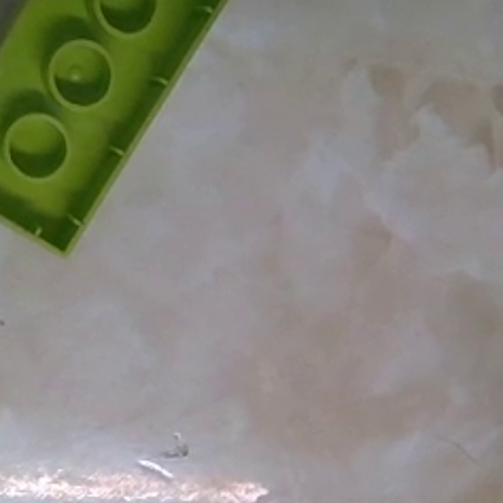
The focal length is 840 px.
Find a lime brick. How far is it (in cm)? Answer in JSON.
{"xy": [81, 64], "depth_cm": 15.8}
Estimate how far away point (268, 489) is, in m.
0.22
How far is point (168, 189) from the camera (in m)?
0.18
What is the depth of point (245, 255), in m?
0.20
